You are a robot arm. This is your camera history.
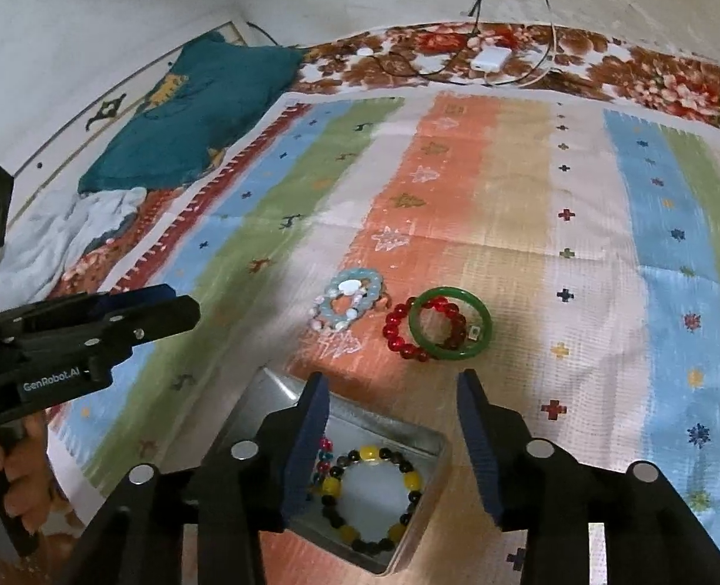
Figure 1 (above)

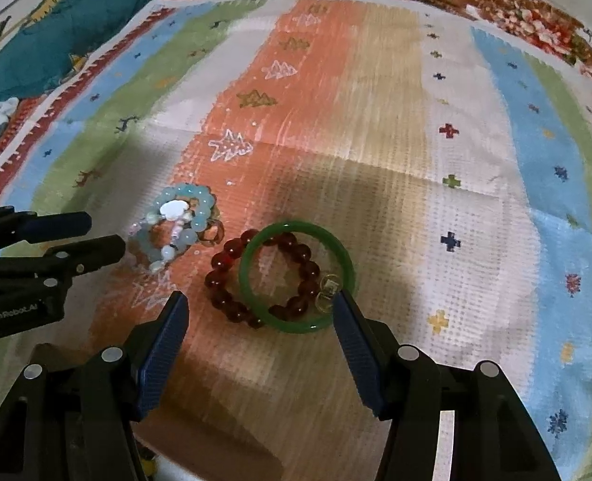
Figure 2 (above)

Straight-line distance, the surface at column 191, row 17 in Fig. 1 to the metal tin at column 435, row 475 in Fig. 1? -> 52.8 inches.
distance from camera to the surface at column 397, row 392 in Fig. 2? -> 2.7 inches.
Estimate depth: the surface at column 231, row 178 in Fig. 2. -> 9.0 inches.
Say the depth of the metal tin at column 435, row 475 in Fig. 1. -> 7.1 inches.
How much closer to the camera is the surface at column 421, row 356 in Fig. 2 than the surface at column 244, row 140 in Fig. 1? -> 25.1 inches.
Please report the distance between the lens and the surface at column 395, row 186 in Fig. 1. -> 18.3 inches.
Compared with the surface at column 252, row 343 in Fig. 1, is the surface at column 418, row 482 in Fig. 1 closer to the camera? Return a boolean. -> True
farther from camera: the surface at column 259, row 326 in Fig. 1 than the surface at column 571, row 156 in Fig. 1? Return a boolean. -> False
